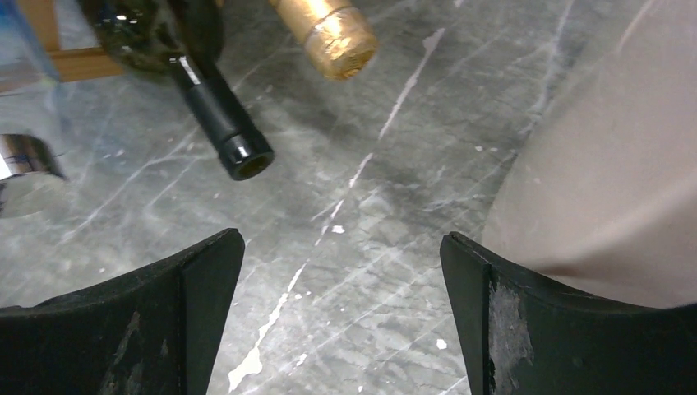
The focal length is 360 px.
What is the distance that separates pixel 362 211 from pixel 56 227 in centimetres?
27.4

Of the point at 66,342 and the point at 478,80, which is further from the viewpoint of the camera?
the point at 478,80

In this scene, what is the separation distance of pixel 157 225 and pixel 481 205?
26.2cm

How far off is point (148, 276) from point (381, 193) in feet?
0.642

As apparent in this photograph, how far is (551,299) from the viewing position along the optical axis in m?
0.075

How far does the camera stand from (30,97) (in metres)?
0.155

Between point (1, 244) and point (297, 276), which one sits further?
point (1, 244)

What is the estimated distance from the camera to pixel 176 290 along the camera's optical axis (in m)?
0.096

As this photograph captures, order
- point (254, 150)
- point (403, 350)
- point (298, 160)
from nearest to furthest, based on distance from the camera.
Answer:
point (254, 150) → point (403, 350) → point (298, 160)

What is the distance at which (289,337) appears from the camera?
0.273 metres

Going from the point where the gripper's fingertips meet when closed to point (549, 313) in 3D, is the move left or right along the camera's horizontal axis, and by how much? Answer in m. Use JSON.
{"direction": "right", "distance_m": 0.043}

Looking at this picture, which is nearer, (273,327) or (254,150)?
(254,150)

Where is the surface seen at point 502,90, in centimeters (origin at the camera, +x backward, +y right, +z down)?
(-26.6, 11.1, -7.9)

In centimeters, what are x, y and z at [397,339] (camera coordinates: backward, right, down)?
(-26.1, 3.1, 10.5)

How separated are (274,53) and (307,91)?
46mm

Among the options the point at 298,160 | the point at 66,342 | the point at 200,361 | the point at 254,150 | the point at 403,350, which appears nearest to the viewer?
the point at 66,342

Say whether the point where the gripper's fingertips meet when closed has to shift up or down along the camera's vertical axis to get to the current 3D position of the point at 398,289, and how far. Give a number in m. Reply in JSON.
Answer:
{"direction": "down", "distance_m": 0.050}

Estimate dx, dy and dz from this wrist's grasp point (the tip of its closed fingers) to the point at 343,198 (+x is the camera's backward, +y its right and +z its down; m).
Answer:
(-0.128, -0.003, -0.016)

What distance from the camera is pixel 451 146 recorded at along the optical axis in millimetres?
268

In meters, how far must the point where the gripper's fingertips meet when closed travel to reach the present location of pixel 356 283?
0.129

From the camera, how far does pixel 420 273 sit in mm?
263

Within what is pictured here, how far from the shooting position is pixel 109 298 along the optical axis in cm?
7.7

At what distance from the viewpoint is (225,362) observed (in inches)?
10.97

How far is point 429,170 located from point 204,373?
0.662ft

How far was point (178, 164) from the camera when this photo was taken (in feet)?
0.985

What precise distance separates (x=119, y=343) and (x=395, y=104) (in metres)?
0.242

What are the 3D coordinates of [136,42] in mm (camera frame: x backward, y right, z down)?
(-204, -126, -89)
